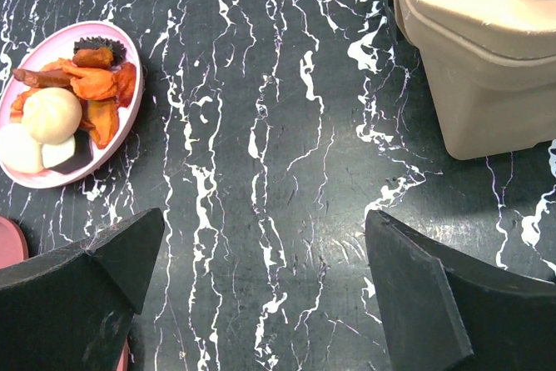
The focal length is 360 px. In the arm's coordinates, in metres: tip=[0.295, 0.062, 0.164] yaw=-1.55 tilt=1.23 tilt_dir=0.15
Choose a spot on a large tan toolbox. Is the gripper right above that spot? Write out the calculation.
Large tan toolbox: at (520, 33)
Going straight down, the gripper lands at: (331, 256)
Error right in the image ≈ 0.094 m
Error up in the image ≈ 0.040 m
Image right, in the arm's axes = (cos(yaw), sin(yaw)) = (cos(-1.55), sin(-1.55)) = (0.021, -1.000)
Image up, in the arm's axes = (-sin(yaw), cos(yaw)) = (1.000, 0.021)
Move = error right × image right + error up × image up = 0.094 × (0.021, -1.000) + 0.040 × (1.000, 0.021) = (0.042, -0.093) m
New position = tip + move = (0.295, 0.062) + (0.042, -0.093) = (0.337, -0.031) m
Length of the move = √(0.042² + (-0.093)²) = 0.102 m
Lined up (within 0.02 m)? 0.102 ≥ 0.02, so no
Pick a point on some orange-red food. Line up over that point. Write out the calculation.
Orange-red food: at (125, 75)
Going straight down, the gripper lands at: (331, 256)
Error right in the image ≈ -0.203 m
Error up in the image ≈ 0.192 m
Image right, in the arm's axes = (cos(yaw), sin(yaw)) = (cos(-1.55), sin(-1.55)) = (0.021, -1.000)
Image up, in the arm's axes = (-sin(yaw), cos(yaw)) = (1.000, 0.021)
Move = error right × image right + error up × image up = -0.203 × (0.021, -1.000) + 0.192 × (1.000, 0.021) = (0.188, 0.207) m
New position = tip + move = (0.295, 0.062) + (0.188, 0.207) = (0.483, 0.269) m
Length of the move = √(0.188² + 0.207²) = 0.280 m
Lined up to begin with (within 0.02 m)? 0.280 ≥ 0.02, so no
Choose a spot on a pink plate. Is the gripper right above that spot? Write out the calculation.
Pink plate: at (54, 47)
Going straight down, the gripper lands at: (331, 256)
Error right in the image ≈ -0.315 m
Error up in the image ≈ 0.254 m
Image right, in the arm's axes = (cos(yaw), sin(yaw)) = (cos(-1.55), sin(-1.55)) = (0.021, -1.000)
Image up, in the arm's axes = (-sin(yaw), cos(yaw)) = (1.000, 0.021)
Move = error right × image right + error up × image up = -0.315 × (0.021, -1.000) + 0.254 × (1.000, 0.021) = (0.247, 0.320) m
New position = tip + move = (0.295, 0.062) + (0.247, 0.320) = (0.542, 0.382) m
Length of the move = √(0.247² + 0.320²) = 0.404 m
Lined up (within 0.02 m)? 0.404 ≥ 0.02, so no
